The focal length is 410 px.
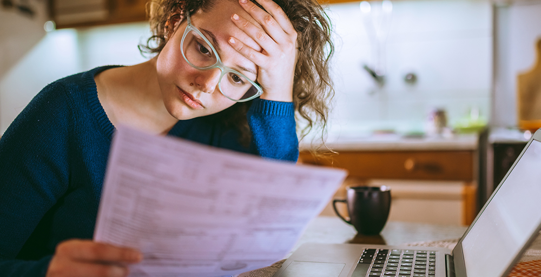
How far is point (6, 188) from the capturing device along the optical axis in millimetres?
646

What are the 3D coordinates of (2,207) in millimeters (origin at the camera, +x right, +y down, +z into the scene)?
(-416, 107, 636)

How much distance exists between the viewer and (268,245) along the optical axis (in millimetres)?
439

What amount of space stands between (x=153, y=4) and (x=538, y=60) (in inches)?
87.6

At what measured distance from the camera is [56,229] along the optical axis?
2.57ft

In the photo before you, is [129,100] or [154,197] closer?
[154,197]

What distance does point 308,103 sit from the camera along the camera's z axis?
1085 mm

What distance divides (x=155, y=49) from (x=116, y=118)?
0.73ft

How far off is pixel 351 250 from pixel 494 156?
1445 millimetres

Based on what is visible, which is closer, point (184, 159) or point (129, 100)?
point (184, 159)

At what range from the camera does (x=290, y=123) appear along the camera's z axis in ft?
3.36

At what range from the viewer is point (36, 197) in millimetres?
687

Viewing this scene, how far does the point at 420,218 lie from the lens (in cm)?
195

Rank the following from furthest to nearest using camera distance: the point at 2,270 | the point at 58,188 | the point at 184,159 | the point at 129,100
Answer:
1. the point at 129,100
2. the point at 58,188
3. the point at 2,270
4. the point at 184,159

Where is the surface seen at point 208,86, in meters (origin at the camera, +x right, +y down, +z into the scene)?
(-0.12, -0.10, 0.76)

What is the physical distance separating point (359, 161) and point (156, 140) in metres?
1.83

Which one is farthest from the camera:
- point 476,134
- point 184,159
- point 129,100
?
point 476,134

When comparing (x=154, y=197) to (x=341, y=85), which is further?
(x=341, y=85)

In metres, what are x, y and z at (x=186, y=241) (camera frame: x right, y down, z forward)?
(-0.08, 0.10, 0.40)

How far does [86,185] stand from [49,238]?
0.13 meters

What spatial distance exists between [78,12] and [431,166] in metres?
2.60

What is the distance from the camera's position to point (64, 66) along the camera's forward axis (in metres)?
3.21

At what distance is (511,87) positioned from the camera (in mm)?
2406
